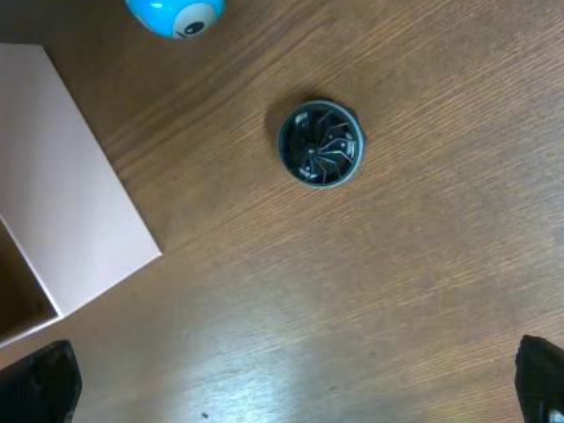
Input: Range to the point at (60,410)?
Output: About 8.9 centimetres
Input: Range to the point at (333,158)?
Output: About 25.6 centimetres
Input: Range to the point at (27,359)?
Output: About 8.2 centimetres
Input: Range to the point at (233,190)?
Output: About 31.4 centimetres
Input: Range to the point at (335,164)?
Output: About 25.6 centimetres
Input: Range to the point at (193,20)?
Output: About 24.4 centimetres
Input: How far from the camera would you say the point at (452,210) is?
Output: About 26.5 centimetres
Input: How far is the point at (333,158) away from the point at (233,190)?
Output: About 8.9 centimetres
